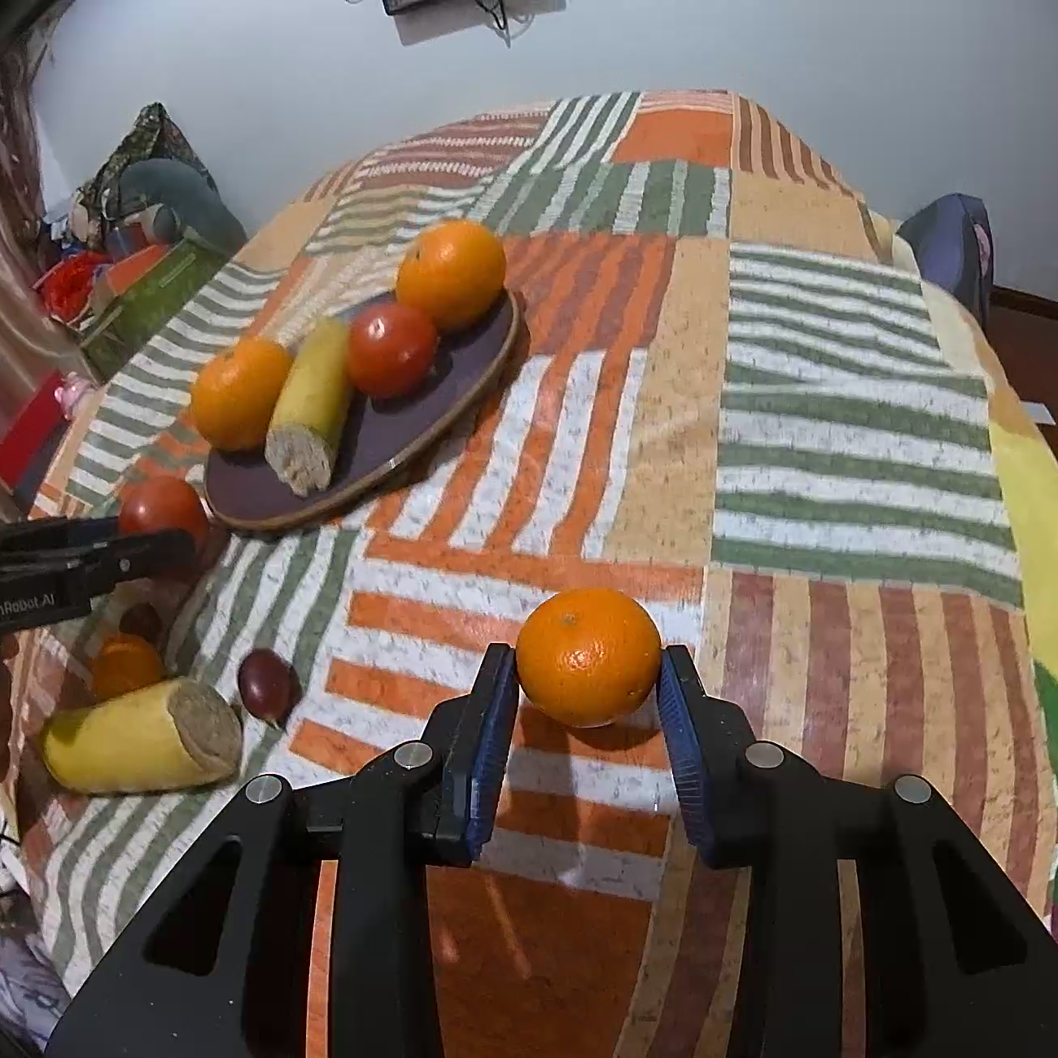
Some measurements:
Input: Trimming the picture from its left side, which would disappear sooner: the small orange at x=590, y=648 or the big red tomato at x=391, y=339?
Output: The big red tomato.
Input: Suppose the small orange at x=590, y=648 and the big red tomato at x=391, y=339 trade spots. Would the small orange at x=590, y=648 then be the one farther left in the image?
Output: Yes.
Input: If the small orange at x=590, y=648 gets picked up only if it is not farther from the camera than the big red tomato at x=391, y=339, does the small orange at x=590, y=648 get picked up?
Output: Yes.
